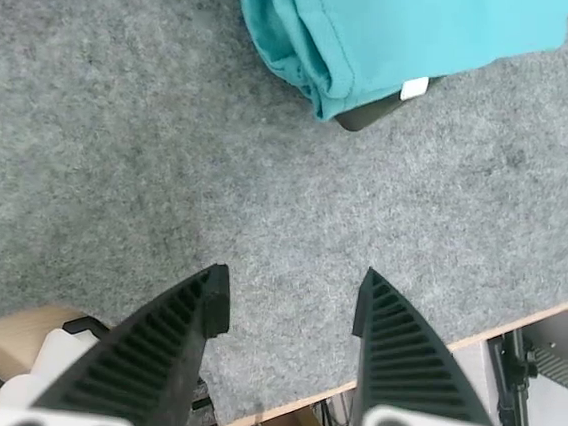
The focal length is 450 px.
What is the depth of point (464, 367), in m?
1.101
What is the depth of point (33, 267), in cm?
21.1
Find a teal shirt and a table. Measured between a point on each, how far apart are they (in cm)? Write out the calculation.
Teal shirt: at (399, 16), depth ≈ 19.2 cm
Table: at (80, 165), depth ≈ 21.0 cm
Offset in the image plane ≈ 15.6 cm
Depth offset = 21.0 - 19.2 = 1.8 cm
Distance = √(offset in the image plane² + depth offset²) = √(15.6² + 1.8²) = 15.7 cm
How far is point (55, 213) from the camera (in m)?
0.210
